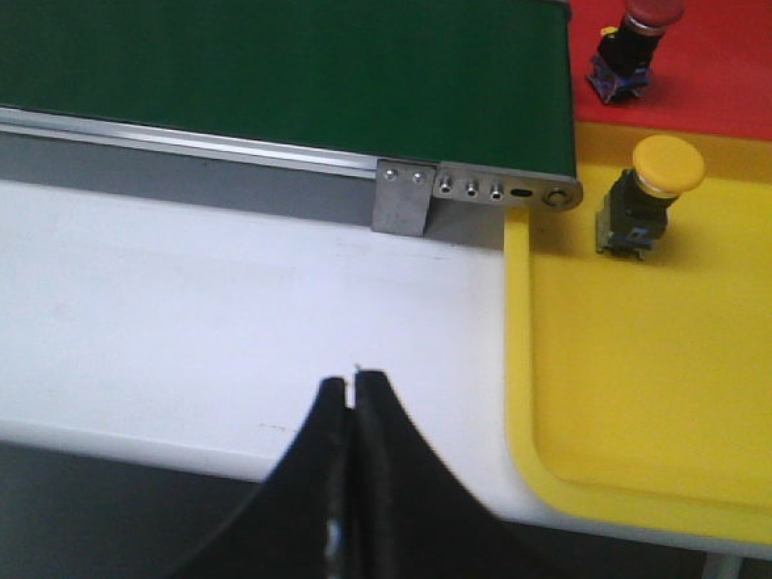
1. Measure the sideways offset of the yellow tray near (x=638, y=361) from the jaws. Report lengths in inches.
6.2 inches to the right
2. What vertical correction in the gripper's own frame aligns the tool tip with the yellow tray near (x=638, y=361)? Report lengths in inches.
4.6 inches down
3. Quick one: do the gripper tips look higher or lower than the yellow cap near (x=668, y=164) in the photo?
Lower
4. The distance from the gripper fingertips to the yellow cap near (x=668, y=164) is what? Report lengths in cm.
29.4 centimeters
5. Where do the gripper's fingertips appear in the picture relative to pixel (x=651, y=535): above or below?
Above
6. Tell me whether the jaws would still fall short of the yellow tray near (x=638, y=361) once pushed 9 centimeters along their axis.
Yep
